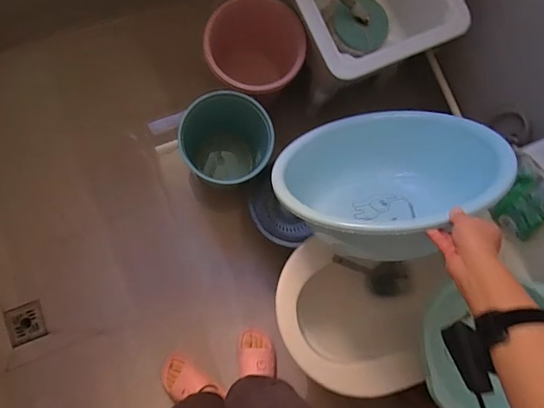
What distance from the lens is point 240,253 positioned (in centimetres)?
132.1

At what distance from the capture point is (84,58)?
1.342 metres

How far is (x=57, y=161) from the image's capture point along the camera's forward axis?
50.82 inches

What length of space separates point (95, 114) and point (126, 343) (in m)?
0.751

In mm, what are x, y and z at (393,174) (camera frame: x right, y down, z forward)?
(237, -59, 833)

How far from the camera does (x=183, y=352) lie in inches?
49.01

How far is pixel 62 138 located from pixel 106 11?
0.449 meters

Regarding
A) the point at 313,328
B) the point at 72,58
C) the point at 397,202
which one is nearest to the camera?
the point at 397,202

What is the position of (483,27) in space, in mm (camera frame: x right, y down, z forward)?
(538, -454, 1102)

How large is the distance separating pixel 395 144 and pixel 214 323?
2.590ft

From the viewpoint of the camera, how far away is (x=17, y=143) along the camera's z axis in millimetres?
1260

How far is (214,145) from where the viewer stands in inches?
49.58

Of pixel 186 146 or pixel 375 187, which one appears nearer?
pixel 375 187

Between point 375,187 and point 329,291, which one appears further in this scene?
point 329,291

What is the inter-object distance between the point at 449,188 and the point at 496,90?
501mm

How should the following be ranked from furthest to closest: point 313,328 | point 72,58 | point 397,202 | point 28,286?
point 72,58 → point 28,286 → point 313,328 → point 397,202

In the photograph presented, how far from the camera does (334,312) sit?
1041 millimetres

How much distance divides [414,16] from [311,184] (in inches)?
23.84

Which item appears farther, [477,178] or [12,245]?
[12,245]

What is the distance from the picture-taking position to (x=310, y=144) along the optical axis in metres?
0.858

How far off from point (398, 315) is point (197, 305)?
0.596m

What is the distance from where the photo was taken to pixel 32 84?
1.298 meters

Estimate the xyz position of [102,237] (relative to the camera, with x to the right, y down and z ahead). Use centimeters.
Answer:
(-54.5, 10.7, 128.2)
